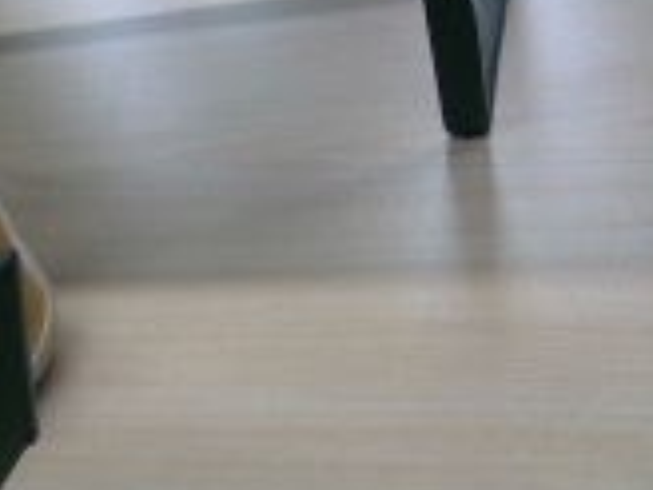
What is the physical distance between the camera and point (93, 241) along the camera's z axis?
20.9cm

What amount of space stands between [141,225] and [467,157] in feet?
0.266

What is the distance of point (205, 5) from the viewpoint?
1.189 ft

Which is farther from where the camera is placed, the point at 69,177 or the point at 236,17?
the point at 236,17

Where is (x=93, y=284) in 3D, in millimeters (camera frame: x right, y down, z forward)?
(-52, 9, 193)

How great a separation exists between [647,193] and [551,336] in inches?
1.95

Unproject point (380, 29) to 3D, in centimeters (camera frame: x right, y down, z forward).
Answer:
(1.9, -7.4, 29.6)

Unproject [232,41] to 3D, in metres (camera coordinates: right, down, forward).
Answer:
(-0.034, -0.074, 0.315)

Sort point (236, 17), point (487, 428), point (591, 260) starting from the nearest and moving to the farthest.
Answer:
point (487, 428) < point (591, 260) < point (236, 17)

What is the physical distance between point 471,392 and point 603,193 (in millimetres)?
65

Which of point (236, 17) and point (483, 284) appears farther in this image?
point (236, 17)

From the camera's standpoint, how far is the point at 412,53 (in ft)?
0.890

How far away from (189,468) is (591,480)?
6.2 centimetres

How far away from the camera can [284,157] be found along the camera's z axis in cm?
22.8

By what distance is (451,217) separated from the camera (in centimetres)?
18.7

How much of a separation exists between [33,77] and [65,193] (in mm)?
110

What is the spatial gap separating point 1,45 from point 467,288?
0.929 feet

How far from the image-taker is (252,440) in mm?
143

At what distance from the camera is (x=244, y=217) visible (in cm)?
20.5

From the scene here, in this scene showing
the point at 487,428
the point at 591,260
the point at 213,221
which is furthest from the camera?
the point at 213,221

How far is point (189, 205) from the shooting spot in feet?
0.707

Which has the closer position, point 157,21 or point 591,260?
point 591,260

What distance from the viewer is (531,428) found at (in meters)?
0.133
